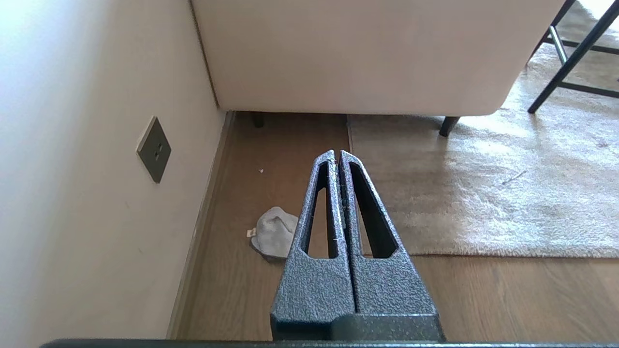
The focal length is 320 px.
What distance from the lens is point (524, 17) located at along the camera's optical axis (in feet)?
2.36

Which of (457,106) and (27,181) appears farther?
(457,106)

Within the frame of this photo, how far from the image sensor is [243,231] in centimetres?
85.3

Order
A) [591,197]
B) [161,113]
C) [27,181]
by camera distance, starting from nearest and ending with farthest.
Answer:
[27,181]
[161,113]
[591,197]

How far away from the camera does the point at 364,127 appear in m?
1.10

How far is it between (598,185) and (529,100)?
16.85 inches

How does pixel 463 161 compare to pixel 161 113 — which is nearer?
pixel 161 113

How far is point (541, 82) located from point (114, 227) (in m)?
1.60

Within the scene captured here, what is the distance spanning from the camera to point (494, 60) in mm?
805

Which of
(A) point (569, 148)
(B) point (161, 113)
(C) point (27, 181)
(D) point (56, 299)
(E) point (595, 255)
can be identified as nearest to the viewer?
(C) point (27, 181)

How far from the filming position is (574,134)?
1123mm

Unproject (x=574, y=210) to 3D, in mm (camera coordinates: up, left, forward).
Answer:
(-88, -777, 914)

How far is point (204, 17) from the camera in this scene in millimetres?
719

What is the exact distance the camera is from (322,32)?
2.448 feet

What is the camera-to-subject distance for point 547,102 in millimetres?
1232

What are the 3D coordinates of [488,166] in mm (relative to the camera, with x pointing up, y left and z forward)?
(43, -580, 1014)

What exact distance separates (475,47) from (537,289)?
62.3 centimetres

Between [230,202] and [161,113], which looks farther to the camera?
[230,202]

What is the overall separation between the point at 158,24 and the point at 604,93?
54.60 inches

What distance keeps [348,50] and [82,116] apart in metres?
0.61

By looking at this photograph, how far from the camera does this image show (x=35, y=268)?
12.06 inches

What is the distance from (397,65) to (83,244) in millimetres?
762

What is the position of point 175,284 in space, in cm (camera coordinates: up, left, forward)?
(-22.3, 28.3, 66.5)
